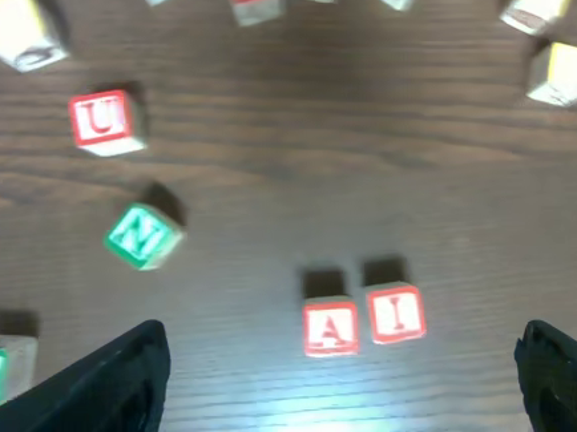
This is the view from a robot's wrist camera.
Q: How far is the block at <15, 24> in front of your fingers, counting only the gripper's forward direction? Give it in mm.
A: 197 mm
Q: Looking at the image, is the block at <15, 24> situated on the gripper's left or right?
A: left
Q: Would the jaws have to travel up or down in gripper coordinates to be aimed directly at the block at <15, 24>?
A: up
